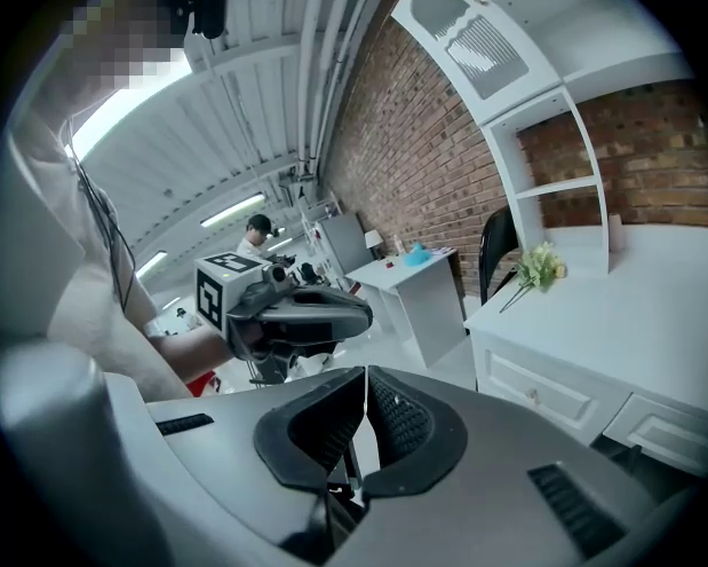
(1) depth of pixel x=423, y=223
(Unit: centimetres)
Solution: ~125.2 cm
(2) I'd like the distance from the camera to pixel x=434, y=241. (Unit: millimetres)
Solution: ~1230 mm
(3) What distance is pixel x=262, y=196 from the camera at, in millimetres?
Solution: ~2668 mm
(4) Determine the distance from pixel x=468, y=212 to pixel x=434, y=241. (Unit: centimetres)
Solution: ~40.0 cm
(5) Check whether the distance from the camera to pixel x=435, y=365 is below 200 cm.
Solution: Yes
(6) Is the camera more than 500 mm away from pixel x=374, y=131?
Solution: Yes
